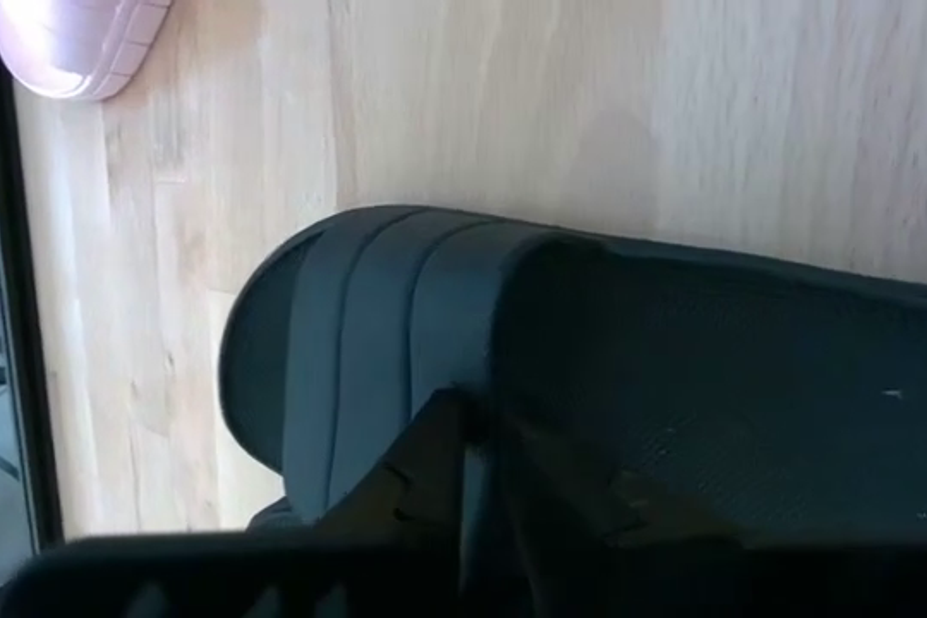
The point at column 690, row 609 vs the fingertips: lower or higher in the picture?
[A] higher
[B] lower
[B] lower

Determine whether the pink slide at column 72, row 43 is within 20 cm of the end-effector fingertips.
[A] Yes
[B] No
[B] No

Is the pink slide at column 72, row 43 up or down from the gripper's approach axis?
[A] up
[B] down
[A] up

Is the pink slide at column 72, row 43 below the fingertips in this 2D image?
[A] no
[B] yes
[A] no

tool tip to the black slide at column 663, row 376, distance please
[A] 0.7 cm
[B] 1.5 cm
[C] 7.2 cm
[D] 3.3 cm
[C] 7.2 cm

